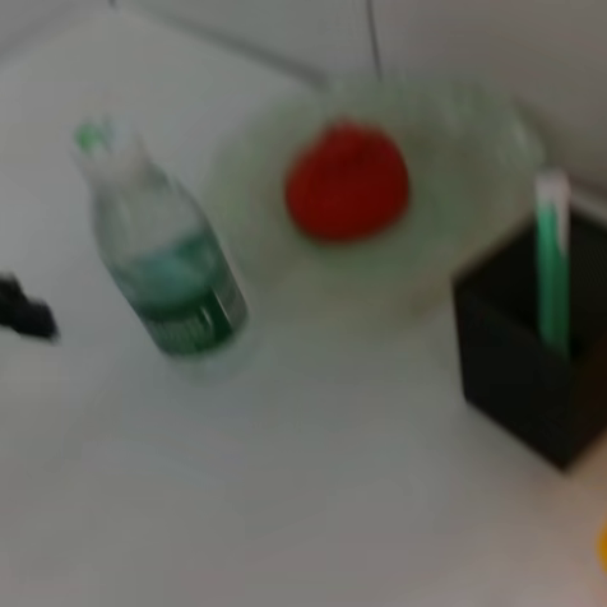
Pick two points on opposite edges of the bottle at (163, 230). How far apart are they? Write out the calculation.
Actual size ≈ 5.6 cm
Opposite edges: (106, 264), (200, 210)
Apparent size = √((200 - 106)² + (264 - 210)²) = 108 px
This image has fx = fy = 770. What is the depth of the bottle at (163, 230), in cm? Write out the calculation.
Distance = focal length · actual size / apparent size = 770 · 5.6 / 108 = 39.9 cm
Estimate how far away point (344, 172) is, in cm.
50.4
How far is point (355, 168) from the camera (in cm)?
50.4
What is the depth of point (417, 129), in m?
0.560
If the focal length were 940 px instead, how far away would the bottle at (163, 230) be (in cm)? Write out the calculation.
Distance = focal length · actual size / apparent size = 940 · 5.6 / 108 = 48.7 cm
